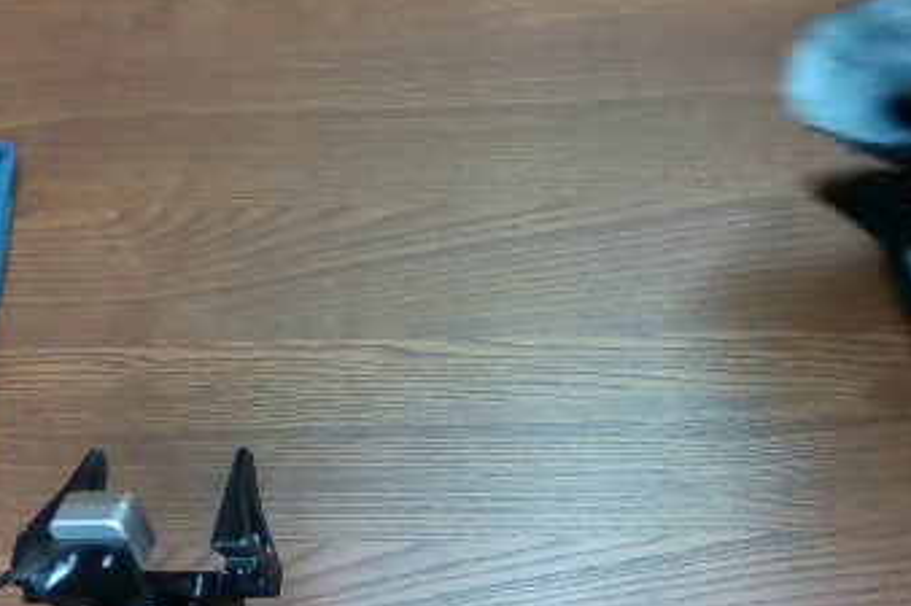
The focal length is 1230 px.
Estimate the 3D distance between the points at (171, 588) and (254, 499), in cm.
8.4
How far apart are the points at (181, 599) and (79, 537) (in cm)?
11.2
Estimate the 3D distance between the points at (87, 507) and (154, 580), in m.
0.099
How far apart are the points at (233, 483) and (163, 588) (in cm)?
7.3
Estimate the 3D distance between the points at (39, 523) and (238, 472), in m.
0.119
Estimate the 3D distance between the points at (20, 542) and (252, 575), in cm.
13.5
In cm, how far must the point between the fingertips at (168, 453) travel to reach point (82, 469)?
5.2
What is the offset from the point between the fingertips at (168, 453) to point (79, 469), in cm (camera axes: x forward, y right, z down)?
-0.9, -5.2, 0.9
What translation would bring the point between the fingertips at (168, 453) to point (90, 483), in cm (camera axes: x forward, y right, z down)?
0.5, -5.0, 1.9
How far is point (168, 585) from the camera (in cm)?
68.1
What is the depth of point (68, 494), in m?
0.733
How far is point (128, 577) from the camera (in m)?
0.695
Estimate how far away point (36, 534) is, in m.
0.711
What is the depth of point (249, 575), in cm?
70.8
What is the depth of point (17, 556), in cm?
70.5
